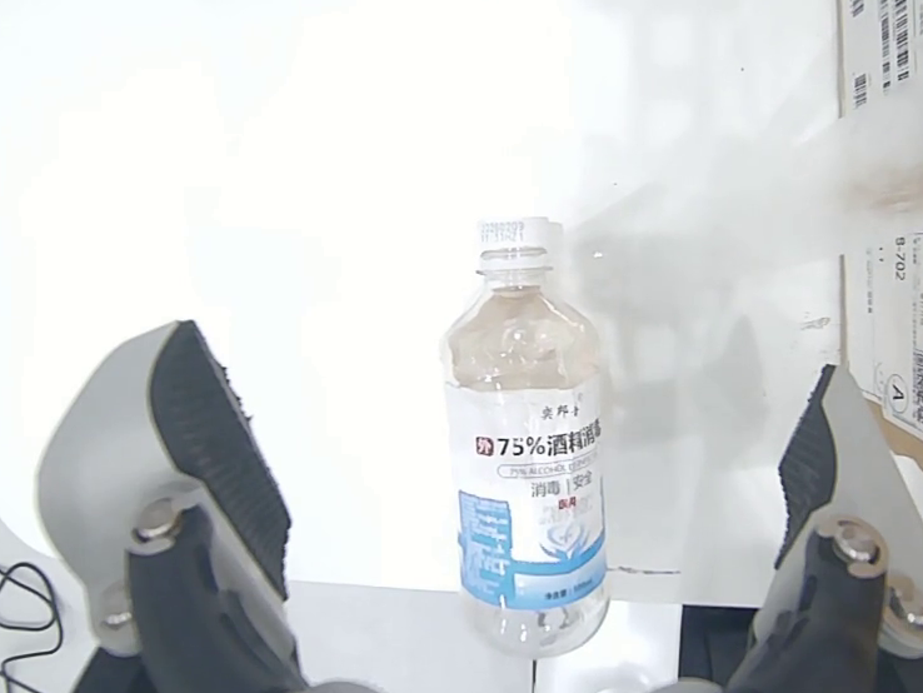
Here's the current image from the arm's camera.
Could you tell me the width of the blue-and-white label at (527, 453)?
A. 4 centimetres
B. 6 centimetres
B
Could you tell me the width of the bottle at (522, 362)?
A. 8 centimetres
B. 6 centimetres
B
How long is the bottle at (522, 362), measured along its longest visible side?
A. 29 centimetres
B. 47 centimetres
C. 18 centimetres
C
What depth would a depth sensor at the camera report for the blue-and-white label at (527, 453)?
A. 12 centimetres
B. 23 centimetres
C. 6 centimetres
B
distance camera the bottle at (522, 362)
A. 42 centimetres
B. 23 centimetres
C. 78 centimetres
B
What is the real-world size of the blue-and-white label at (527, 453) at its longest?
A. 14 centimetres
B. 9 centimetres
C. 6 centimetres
B
